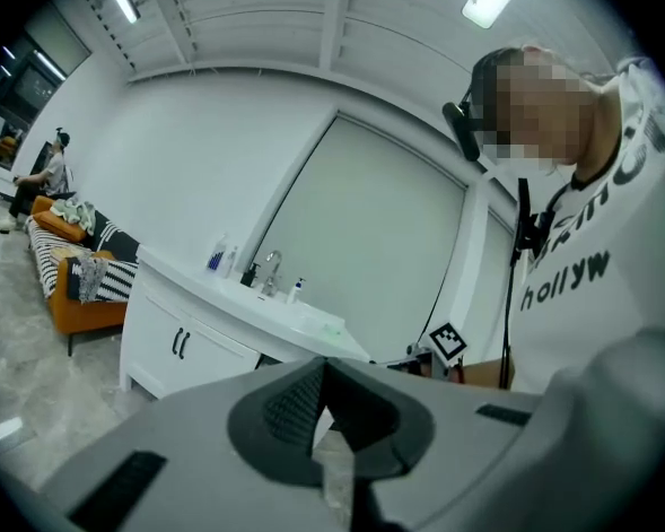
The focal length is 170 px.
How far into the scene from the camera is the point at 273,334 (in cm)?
50.7

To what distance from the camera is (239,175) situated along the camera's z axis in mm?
1048

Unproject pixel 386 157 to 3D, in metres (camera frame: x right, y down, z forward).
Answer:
(0.501, -1.009, 1.410)

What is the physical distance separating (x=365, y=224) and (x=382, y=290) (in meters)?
0.542

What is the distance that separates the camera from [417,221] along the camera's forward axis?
1.394 metres

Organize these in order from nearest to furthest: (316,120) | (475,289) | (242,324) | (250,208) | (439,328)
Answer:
(439,328), (242,324), (250,208), (316,120), (475,289)

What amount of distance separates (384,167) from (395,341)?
1514mm

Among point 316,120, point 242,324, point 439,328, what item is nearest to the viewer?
point 439,328

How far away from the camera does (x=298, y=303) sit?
100.7 centimetres

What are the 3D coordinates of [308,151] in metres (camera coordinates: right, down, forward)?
(-0.192, -0.950, 1.272)

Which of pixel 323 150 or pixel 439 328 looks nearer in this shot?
pixel 439 328

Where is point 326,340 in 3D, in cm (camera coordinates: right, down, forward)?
(-1.9, 26.0, 56.0)

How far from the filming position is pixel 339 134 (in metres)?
1.376

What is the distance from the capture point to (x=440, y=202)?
1453 mm

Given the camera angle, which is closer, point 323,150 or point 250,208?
point 250,208

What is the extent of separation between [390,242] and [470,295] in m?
0.845

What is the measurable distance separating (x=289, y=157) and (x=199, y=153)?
76.7cm

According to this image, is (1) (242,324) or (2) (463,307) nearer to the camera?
(1) (242,324)

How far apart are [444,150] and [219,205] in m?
1.972

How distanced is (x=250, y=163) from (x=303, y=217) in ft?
1.854

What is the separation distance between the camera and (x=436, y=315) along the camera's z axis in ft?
4.266

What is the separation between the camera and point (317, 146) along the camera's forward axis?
4.386 ft

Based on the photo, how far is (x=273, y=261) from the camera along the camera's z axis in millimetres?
1198
